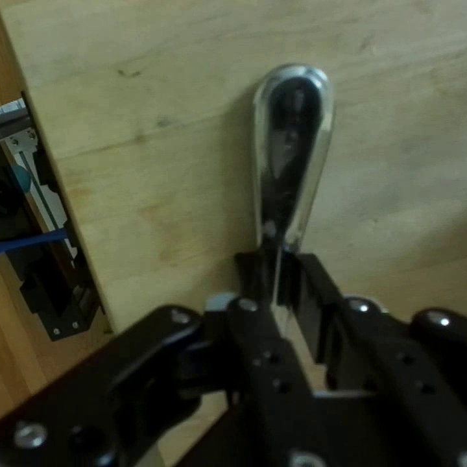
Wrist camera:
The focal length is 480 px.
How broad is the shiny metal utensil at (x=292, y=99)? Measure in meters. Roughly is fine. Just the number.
0.02
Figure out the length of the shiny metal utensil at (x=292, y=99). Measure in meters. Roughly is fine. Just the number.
0.06
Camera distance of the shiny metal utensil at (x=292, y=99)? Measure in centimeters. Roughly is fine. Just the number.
14
